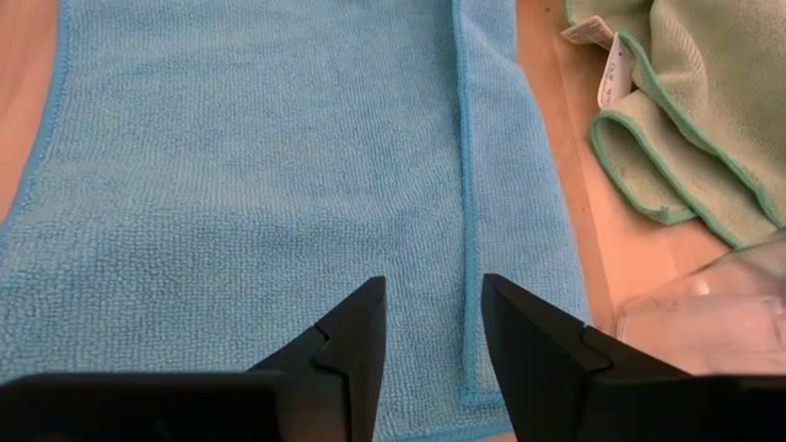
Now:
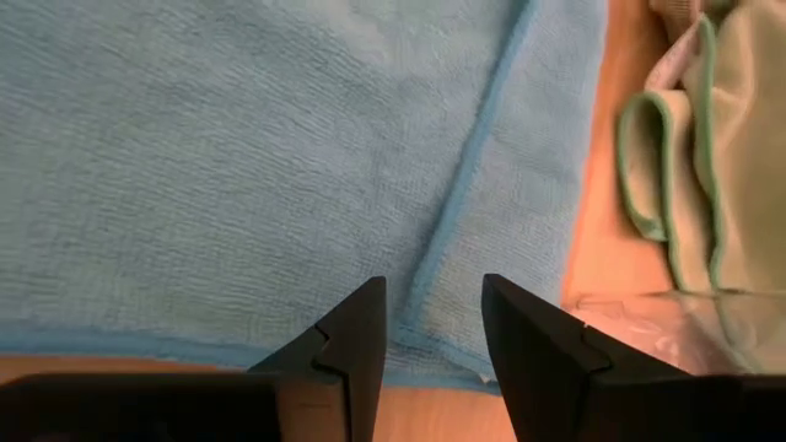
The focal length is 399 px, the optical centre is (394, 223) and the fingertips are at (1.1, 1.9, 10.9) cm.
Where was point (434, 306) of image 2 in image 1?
[484, 367]
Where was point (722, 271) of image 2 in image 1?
[780, 211]
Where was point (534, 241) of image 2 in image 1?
[545, 284]
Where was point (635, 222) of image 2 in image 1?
[651, 216]
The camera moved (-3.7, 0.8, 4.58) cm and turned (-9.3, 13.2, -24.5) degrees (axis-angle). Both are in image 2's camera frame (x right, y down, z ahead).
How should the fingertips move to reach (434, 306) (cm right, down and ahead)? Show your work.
In image 1: (484, 367)
Lens distortion: small
Corrected for the turn = (484, 367) rotated by (9.3, -13.2, 24.5) degrees = (341, 302)
Parallax in x = 341 − 434 = -93 px
Pixels from centre = 341 − 394 = -53 px
Depth = (focal length × move right − pixels from centre × move ahead) ÷ parallax = (399 × (-3.7) − (-53) × 4.58) ÷ (-93) = (-1476.3 − (-242.74)) ÷ (-93) = -1233.56 ÷ (-93) = 13.3 cm
Right of the camera = (x − centre x) × depth ÷ focal length = (434 − 394) × 13.3 ÷ 399 = 1.3 cm
Down from the camera = (y − centre y) × depth ÷ focal length = (306 − 223) × 13.3 ÷ 399 = 2.8 cm
From the fingertips = (right, down, depth) − fingertips = (1.3, 2.8, 13.3) − (1.1, 1.9, 10.9) = (0.2, 0.9, 2.4) cm
Between the fingers? no
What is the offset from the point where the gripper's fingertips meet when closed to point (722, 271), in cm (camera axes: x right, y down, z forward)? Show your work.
In image 1: (780, 211)
Lens distortion: small
Corrected for the turn = (780, 211) rotated by (9.3, -13.2, 24.5) degrees = (620, 272)
Parallax in x = 620 − 722 = -102 px
Pixels from centre = 620 − 394 = 226 px
Depth = (focal length × move right − pixels from centre × move ahead) ÷ parallax = (399 × (-3.7) − 226 × 4.58) ÷ (-102) = (-1476.3 − 1035.08) ÷ (-102) = -2511.38 ÷ (-102) = 24.6 cm
Right of the camera ≈ 20.5 cm
Down from the camera ≈ 3.1 cm
From the fingertips = (right, down, depth) − fingertips = (20.5, 3.1, 24.6) − (1.1, 1.9, 10.9) = (19.4, 1.2, 13.7) cm
Between the fingers? no
